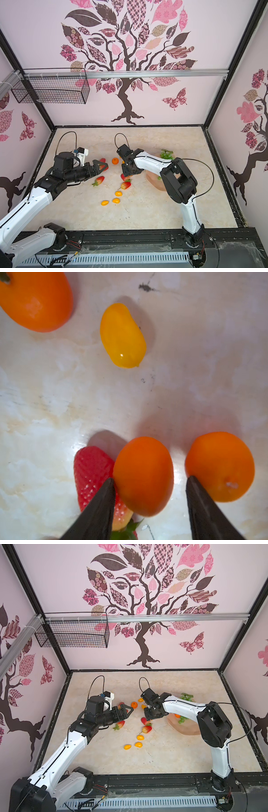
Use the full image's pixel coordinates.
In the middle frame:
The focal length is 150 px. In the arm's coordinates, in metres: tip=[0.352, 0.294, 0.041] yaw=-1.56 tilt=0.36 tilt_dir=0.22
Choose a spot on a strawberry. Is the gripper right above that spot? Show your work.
Strawberry: pixel (92, 475)
Where the gripper would land: (152, 487)
Error right in the picture ≈ -0.041 m
Error up in the picture ≈ 0.001 m
Picture right, in the arm's axes = (cos(yaw), sin(yaw)) = (cos(-1.56), sin(-1.56)) = (0.011, -1.000)
Picture up, in the arm's axes = (-sin(yaw), cos(yaw)) = (1.000, 0.011)
Move = error right * picture right + error up * picture up = -0.041 * (0.011, -1.000) + 0.001 * (1.000, 0.011) = (0.001, 0.041) m
Goal = tip + move = (0.352, 0.294) + (0.001, 0.041) = (0.353, 0.335) m
Length of the move = sqrt(0.001^2 + 0.041^2) = 0.041 m
Lined up (within 0.02 m)? 0.041 >= 0.02, so no
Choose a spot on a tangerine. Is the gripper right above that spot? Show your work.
Tangerine: pixel (143, 475)
Where the gripper would land: (152, 487)
Error right in the picture ≈ -0.004 m
Error up in the picture ≈ 0.012 m
Picture right, in the arm's axes = (cos(yaw), sin(yaw)) = (cos(-1.56), sin(-1.56)) = (0.011, -1.000)
Picture up, in the arm's axes = (-sin(yaw), cos(yaw)) = (1.000, 0.011)
Move = error right * picture right + error up * picture up = -0.004 * (0.011, -1.000) + 0.012 * (1.000, 0.011) = (0.012, 0.004) m
Goal = tip + move = (0.352, 0.294) + (0.012, 0.004) = (0.364, 0.298) m
Length of the move = sqrt(0.012^2 + 0.004^2) = 0.013 m
Lined up (within 0.02 m)? 0.013 < 0.02, so yes
